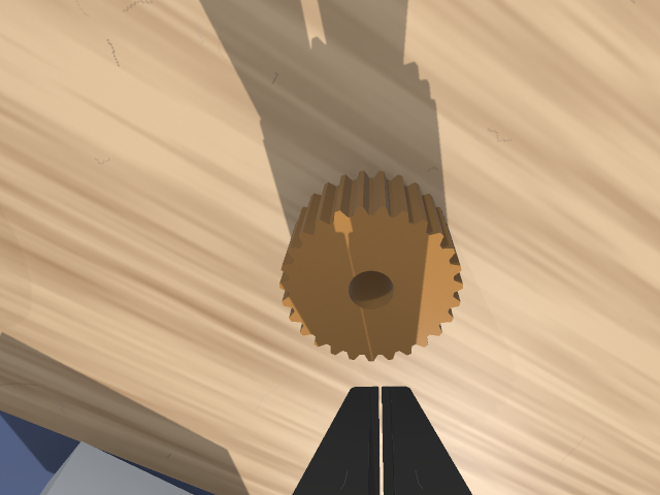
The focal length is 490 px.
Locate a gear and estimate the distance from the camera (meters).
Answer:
(371, 246), 0.105 meters

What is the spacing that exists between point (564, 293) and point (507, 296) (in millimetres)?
16

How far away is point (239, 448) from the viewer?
0.17 metres

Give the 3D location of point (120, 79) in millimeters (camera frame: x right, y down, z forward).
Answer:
(-47, -38, 116)

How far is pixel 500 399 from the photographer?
153 mm

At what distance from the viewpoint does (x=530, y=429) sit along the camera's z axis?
158mm

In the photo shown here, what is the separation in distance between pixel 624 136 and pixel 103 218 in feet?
0.43

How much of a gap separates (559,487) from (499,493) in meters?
0.02

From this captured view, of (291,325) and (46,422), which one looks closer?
(291,325)

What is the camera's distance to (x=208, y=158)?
0.12m

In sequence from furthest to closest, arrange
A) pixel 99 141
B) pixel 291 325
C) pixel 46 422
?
1. pixel 46 422
2. pixel 291 325
3. pixel 99 141

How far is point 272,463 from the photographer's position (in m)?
0.17

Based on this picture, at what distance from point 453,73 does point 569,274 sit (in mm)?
64

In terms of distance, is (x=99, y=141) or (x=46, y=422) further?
(x=46, y=422)

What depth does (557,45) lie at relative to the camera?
0.10 metres

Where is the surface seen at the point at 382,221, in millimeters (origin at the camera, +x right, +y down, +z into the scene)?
(11, -6, 102)

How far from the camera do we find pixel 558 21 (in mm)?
102

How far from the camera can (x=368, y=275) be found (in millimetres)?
126
